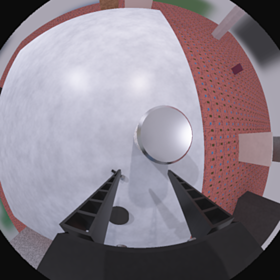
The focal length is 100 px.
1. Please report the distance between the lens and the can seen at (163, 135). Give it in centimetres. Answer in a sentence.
The can seen at (163, 135) is at a depth of 11.7 cm.
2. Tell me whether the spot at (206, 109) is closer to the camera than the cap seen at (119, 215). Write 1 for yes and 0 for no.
0
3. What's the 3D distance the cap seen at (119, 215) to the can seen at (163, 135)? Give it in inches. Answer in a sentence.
The distance of the cap seen at (119, 215) from the can seen at (163, 135) is about 8.8 in.
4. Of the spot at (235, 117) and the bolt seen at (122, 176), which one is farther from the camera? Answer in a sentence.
Comparing the spot at (235, 117) and the bolt seen at (122, 176), the more distant object is the spot at (235, 117).
